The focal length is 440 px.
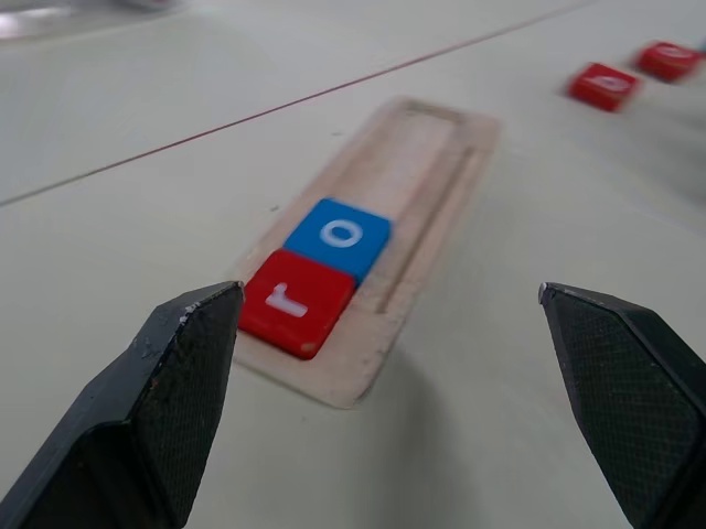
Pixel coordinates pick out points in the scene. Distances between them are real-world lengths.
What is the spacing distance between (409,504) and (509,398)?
42mm

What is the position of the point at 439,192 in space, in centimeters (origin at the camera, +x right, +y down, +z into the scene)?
(3.7, -3.2, 18.8)

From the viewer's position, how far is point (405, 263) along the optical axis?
0.16 metres

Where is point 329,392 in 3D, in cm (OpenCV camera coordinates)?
(-0.7, 3.6, 12.4)

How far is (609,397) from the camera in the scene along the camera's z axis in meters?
0.07

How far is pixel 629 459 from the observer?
70 mm

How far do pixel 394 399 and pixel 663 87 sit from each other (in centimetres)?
27.1

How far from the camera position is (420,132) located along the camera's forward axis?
0.22 meters

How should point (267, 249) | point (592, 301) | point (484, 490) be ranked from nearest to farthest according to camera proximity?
1. point (592, 301)
2. point (484, 490)
3. point (267, 249)

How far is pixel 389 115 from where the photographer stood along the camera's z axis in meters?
0.23

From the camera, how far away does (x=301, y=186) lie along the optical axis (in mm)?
185

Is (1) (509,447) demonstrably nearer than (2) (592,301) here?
No

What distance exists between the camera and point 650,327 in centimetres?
7.1

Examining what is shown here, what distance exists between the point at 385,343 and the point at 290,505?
2.12 inches

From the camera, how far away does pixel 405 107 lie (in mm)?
233

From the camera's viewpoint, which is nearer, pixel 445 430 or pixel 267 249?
pixel 445 430

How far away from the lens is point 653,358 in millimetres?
65

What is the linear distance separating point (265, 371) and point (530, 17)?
0.34 metres

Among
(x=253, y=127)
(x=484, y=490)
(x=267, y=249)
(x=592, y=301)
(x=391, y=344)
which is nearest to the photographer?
(x=592, y=301)

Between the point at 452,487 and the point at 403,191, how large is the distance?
11.8 centimetres

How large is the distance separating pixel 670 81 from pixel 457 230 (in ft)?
0.68

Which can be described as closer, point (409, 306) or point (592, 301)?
point (592, 301)

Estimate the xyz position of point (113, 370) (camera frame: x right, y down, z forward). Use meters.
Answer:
(-0.035, 0.015, 0.062)
